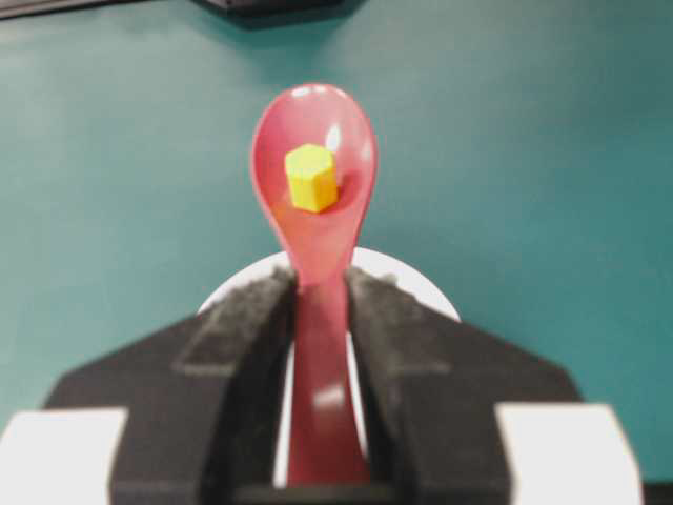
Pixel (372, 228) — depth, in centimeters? Somewhere near 47.3 cm.
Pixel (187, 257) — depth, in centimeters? Somewhere near 47.5 cm.
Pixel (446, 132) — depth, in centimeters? Somewhere near 51.2 cm.
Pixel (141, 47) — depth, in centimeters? Somewhere near 59.4 cm.
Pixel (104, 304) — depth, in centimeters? Somewhere near 45.9 cm.
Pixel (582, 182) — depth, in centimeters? Somewhere near 47.5 cm.
